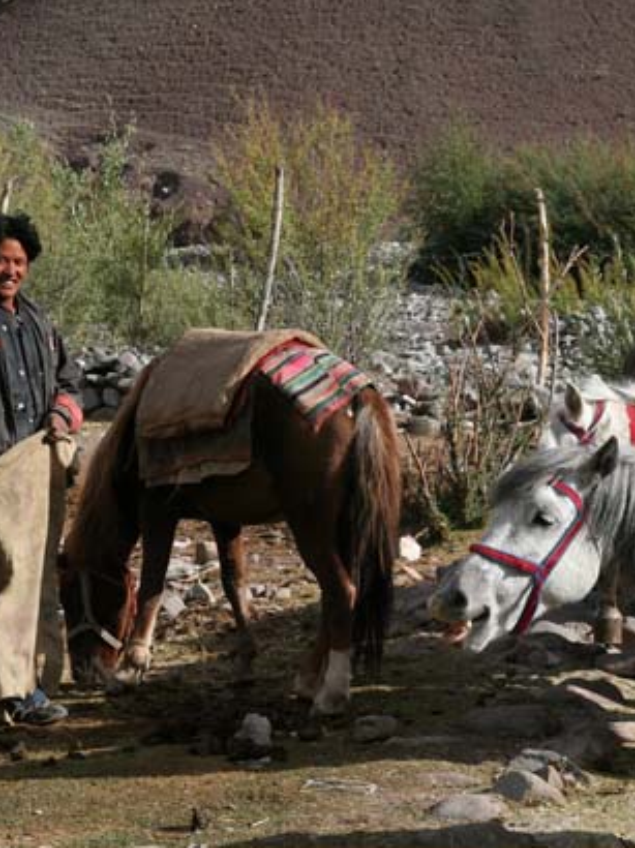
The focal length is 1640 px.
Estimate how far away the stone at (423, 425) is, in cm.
1210.9
